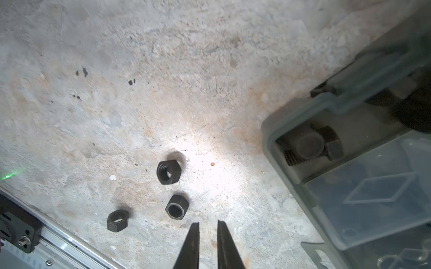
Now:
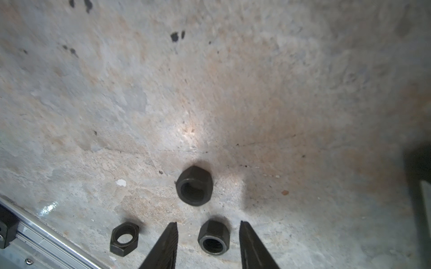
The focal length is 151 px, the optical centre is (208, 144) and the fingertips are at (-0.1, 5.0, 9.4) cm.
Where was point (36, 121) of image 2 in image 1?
[57, 143]
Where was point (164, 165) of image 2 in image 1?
[138, 159]
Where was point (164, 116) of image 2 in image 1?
[132, 126]
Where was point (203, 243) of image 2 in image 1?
[169, 210]
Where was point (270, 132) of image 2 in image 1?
[192, 126]
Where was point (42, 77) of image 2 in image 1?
[61, 115]
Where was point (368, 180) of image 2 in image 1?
[254, 146]
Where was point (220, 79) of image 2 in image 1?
[158, 100]
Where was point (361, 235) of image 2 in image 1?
[268, 186]
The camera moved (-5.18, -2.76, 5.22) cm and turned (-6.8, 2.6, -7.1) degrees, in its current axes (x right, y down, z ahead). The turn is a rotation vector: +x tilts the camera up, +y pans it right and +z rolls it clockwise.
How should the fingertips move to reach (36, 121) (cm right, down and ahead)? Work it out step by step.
In image 1: (57, 143)
Lens distortion: small
With the camera's turn undone = (57, 143) rotated by (6.8, -2.6, 7.1) degrees = (43, 104)
Parallax in y = 104 - 121 = -17 px
Pixels from centre = 104 - 144 = -40 px
Depth = (focal length * move down - pixels from centre * move ahead) / parallax = (151 * (-2.76) - (-40) * 5.22) / (-17) = (-416.76 - (-208.8)) / (-17) = -207.96 / (-17) = 12.2 cm
Right of the camera = (x - centre x) * depth / focal length = (36 - 208) * 12.2 / 151 = -13.9 cm
Down from the camera = (y - centre y) * depth / focal length = (121 - 144) * 12.2 / 151 = -1.9 cm
From the fingertips = (right, down, depth) - fingertips = (-13.9, -1.9, 12.2) - (-0.1, 5.0, 9.4) = (-13.8, -6.9, 2.8) cm
Between the fingers? no
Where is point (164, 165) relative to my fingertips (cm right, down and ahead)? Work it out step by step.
In image 1: (138, 159)
Lens distortion: small
With the camera's turn undone = (138, 159) rotated by (6.8, -2.6, 7.1) degrees = (129, 132)
Parallax in x = 129 - 164 = -35 px
Pixels from centre = 129 - 208 = -79 px
Depth = (focal length * move right - pixels from centre * move ahead) / parallax = (151 * (-5.18) - (-79) * 5.22) / (-35) = (-782.18 - (-412.38)) / (-35) = -369.8 / (-35) = 10.6 cm
Right of the camera = (x - centre x) * depth / focal length = (164 - 208) * 10.6 / 151 = -3.1 cm
Down from the camera = (y - centre y) * depth / focal length = (165 - 144) * 10.6 / 151 = 1.5 cm
From the fingertips = (right, down, depth) - fingertips = (-3.1, 1.5, 10.6) - (-0.1, 5.0, 9.4) = (-3.0, -3.5, 1.2) cm
Between the fingers? no
